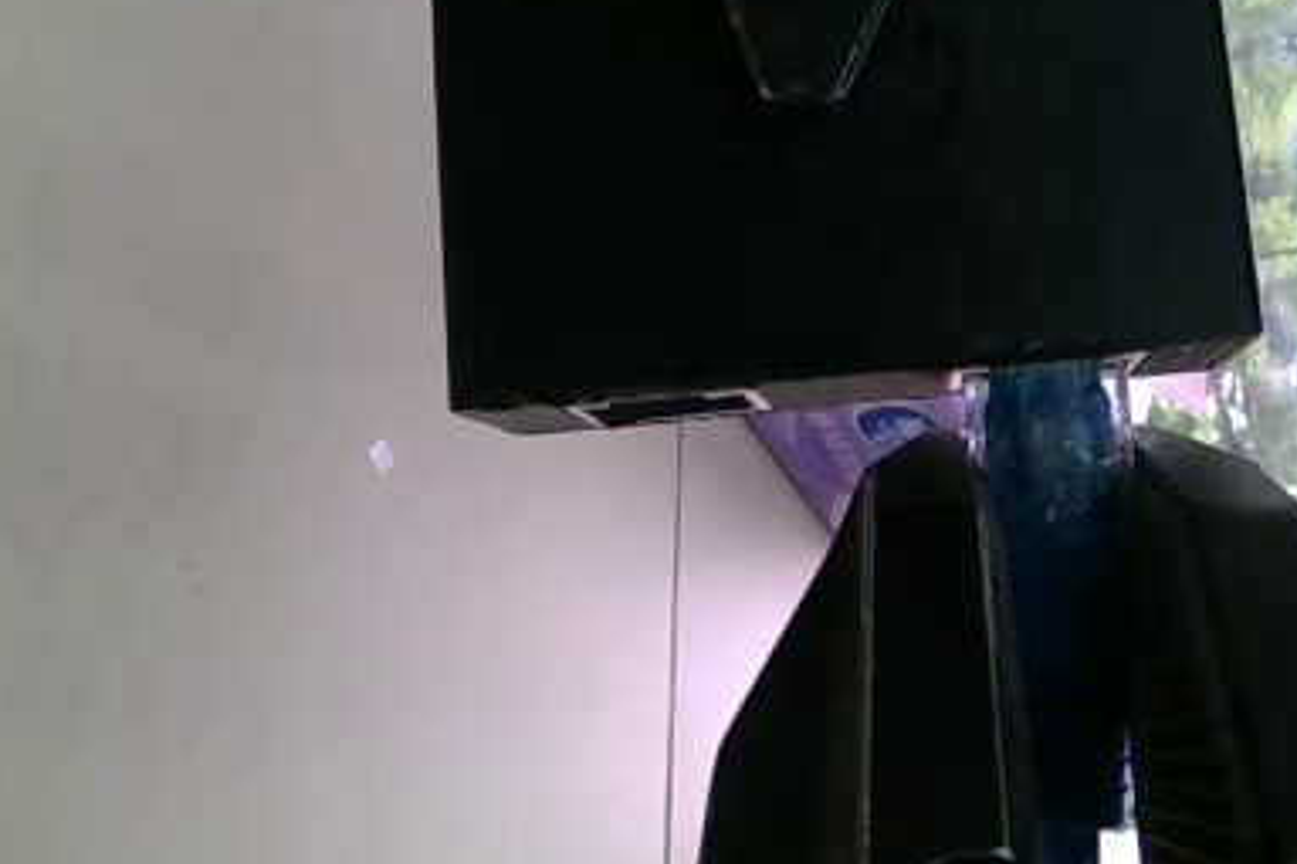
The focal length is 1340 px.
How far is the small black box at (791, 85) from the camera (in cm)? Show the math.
True size ≈ 6.0 cm
Edges: (437, 121), (1222, 42)
Size in the image = sqrt((1222 - 437)^2 + (121 - 42)^2) = 789 px
Depth = focal length * true size / size in the image = 1340 * 6.0 / 789 = 10.2 cm
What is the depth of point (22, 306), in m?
0.198
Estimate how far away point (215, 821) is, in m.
0.219
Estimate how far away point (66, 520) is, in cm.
20.2
